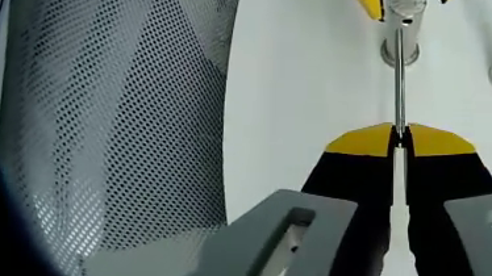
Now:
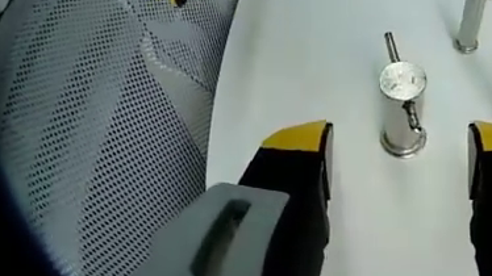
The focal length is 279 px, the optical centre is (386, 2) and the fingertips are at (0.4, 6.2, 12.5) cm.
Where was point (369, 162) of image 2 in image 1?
[368, 69]
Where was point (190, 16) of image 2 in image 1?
out of view
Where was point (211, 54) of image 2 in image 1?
out of view
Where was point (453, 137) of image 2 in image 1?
[443, 58]
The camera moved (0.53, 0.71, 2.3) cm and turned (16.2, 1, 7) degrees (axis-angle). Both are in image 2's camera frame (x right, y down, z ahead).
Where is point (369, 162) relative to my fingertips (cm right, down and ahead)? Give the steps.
In image 1: (368, 69)
Lens distortion: too large to triangulate
Depth by eye: about 13.9 cm
Right of the camera: about -1.0 cm
Down from the camera: about 9.1 cm
Offset = (right, down, depth) - fingertips = (-1.0, 9.1, 13.9) - (0.4, 6.2, 12.5) = (-1.4, 2.9, 1.4) cm
Between the fingers? no
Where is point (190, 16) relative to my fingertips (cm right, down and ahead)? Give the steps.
In image 1: out of view, so can't triangulate
Depth by eye: about 20.9 cm
Right of the camera: about -17.9 cm
Down from the camera: about 1.3 cm
Offset = (right, down, depth) - fingertips = (-17.9, 1.3, 20.9) - (0.4, 6.2, 12.5) = (-18.3, -4.9, 8.4) cm
Between the fingers? no
